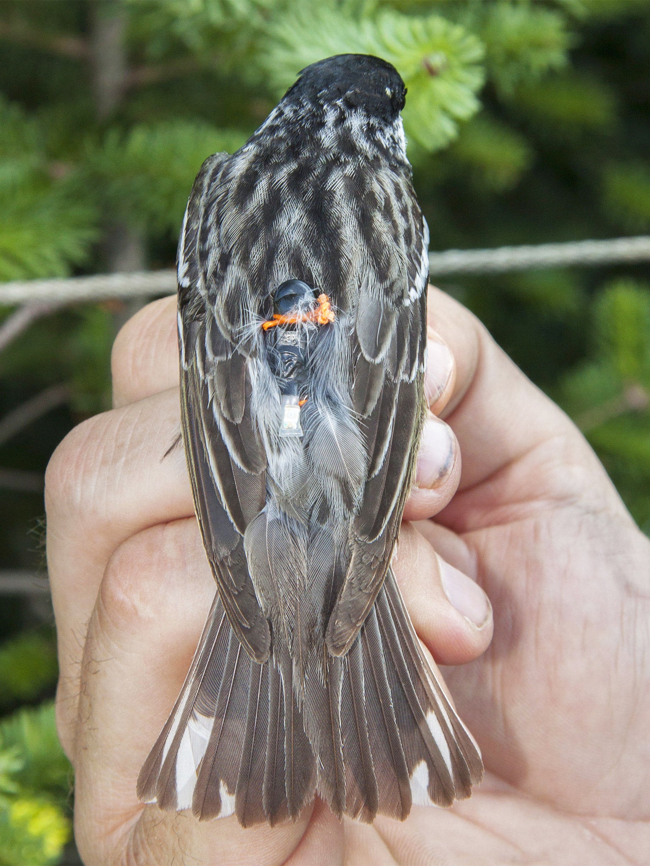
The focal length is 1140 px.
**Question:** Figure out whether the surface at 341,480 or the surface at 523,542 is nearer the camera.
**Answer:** The surface at 341,480

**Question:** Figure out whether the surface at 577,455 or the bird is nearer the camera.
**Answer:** The bird

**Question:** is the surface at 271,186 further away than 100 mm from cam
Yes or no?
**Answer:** Yes

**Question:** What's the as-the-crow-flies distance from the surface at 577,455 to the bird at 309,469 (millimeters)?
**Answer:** 65 mm

